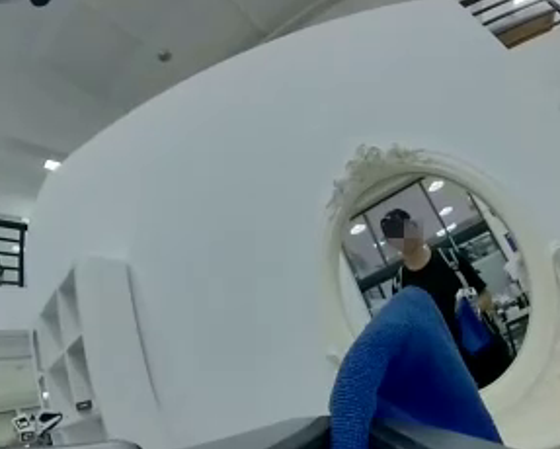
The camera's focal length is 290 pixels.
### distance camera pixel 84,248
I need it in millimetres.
The distance between the lens and pixel 84,248 is 1766 millimetres.

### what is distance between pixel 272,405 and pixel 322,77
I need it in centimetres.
As the crow flies, pixel 272,405 to pixel 322,77 is 106.9 centimetres.

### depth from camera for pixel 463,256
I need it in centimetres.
The distance between the lens and pixel 463,256 is 61.7 centimetres.

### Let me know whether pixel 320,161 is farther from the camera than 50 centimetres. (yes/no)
Yes

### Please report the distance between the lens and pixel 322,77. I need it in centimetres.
The depth of pixel 322,77 is 96.4 centimetres.

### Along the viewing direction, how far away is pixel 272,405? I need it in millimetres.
The depth of pixel 272,405 is 803 millimetres.

